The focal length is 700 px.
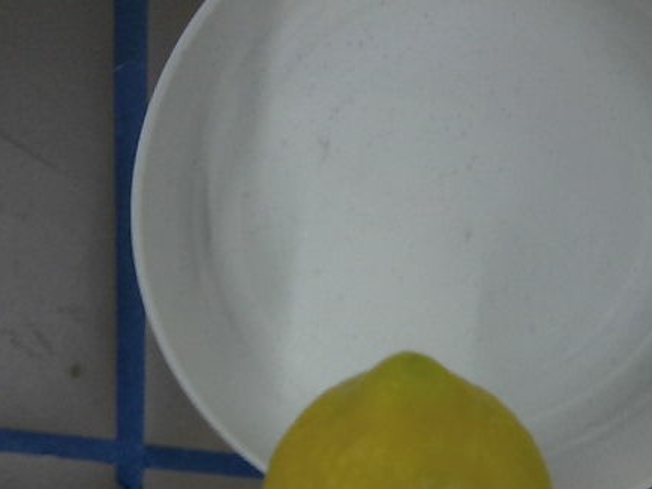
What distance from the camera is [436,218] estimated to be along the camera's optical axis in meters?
0.221

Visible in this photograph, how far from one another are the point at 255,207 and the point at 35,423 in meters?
0.117

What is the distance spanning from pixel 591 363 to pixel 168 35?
172 mm

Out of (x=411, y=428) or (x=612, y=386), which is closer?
(x=411, y=428)

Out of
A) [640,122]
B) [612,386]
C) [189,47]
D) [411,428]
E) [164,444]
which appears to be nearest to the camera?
[411,428]

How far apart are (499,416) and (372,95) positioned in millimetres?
112

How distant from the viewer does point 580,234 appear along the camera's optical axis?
0.221 metres

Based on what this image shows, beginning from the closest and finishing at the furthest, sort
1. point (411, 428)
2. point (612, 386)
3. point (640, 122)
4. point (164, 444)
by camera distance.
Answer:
point (411, 428) < point (640, 122) < point (612, 386) < point (164, 444)

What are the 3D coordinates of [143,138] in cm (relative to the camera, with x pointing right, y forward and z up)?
(-4.9, 19.2, 2.8)

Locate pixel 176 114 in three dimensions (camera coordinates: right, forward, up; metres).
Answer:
(-0.041, 0.197, 0.036)

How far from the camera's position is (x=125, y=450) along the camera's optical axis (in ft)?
0.830

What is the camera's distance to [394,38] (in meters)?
0.207

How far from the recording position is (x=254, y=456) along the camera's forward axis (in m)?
0.219

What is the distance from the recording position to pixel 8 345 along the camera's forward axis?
0.244 m

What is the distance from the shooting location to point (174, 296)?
213 millimetres

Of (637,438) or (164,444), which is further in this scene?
(164,444)

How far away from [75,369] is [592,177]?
0.185 metres

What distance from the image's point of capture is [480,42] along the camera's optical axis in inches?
8.14

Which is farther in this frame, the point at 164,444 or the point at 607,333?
the point at 164,444

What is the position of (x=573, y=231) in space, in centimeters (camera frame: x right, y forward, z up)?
(7.9, 22.1, 0.4)

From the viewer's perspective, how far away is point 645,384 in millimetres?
228

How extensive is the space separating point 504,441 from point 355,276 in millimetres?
105

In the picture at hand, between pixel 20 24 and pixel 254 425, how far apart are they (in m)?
0.141
